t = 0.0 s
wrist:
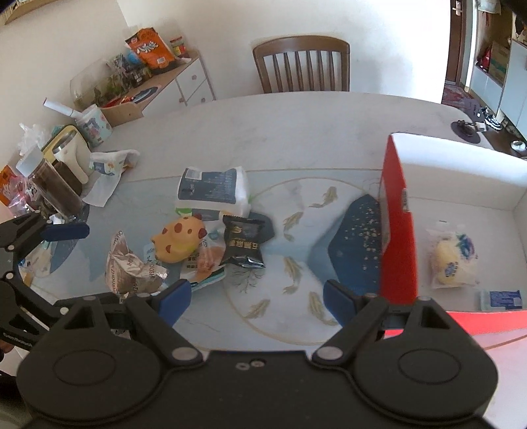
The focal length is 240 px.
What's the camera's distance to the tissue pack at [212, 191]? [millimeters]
335
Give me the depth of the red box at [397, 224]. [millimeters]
217
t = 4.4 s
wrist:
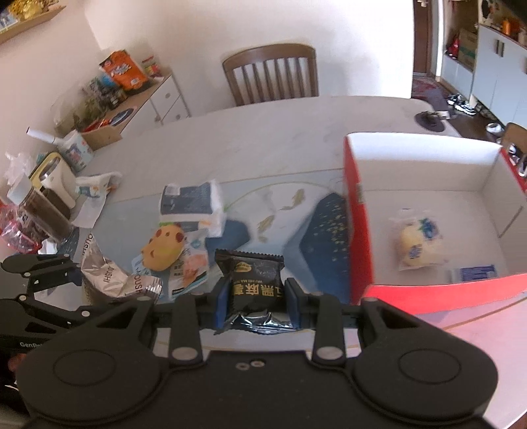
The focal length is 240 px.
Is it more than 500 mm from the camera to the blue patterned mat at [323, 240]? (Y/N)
N
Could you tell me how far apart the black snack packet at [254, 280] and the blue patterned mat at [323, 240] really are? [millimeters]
212
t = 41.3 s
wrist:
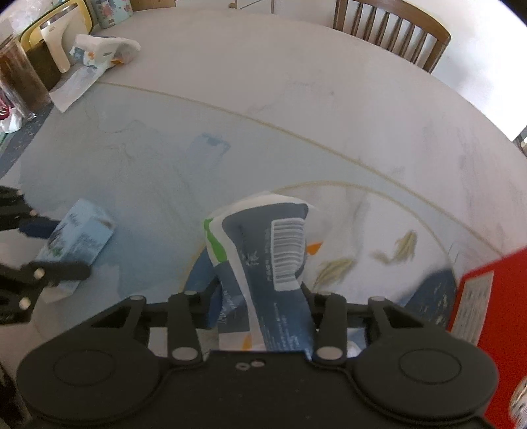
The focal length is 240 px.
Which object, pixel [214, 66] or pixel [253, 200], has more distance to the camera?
pixel [214, 66]
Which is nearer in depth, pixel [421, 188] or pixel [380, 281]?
pixel [380, 281]
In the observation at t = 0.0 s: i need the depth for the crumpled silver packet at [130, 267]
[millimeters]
275
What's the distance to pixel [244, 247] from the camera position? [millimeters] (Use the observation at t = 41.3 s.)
103
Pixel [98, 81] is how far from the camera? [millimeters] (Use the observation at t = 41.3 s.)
274
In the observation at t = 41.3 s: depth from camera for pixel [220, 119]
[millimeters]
229
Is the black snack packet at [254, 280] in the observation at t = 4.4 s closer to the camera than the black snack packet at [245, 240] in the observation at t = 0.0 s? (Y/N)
Y
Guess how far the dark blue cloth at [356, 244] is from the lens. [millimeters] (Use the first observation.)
296
